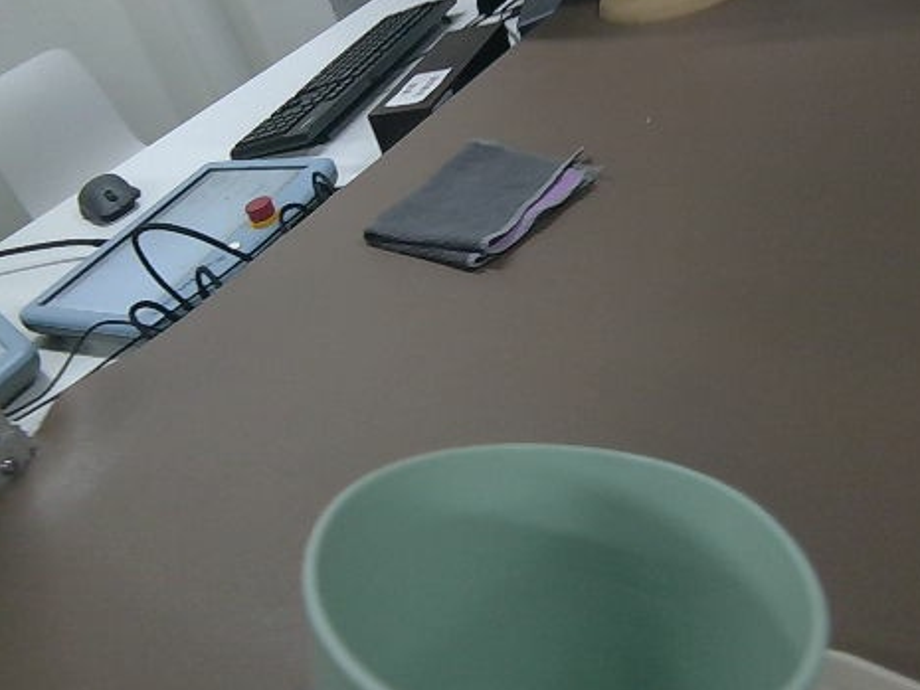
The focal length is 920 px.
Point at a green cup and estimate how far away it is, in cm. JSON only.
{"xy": [487, 576], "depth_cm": 17.1}
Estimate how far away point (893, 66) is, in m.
0.63
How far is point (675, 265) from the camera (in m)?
0.51
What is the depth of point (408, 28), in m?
1.35
